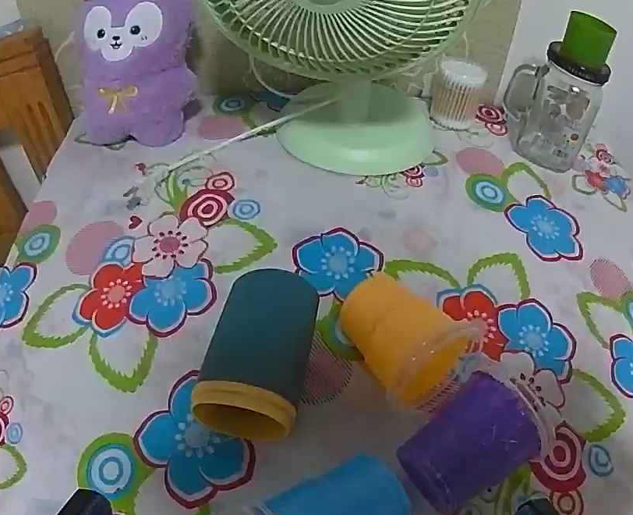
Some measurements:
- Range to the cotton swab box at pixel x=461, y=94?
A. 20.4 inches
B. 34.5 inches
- A
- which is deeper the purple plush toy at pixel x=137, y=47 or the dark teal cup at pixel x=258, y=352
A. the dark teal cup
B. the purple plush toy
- B
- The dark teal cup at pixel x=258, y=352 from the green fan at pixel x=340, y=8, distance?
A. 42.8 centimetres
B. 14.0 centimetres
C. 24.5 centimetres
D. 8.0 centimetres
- C
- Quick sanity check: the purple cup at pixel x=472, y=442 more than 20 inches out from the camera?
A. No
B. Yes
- A
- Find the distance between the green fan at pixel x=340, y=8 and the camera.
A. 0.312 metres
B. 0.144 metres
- A
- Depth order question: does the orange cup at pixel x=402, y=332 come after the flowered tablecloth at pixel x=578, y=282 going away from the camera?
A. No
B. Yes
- A
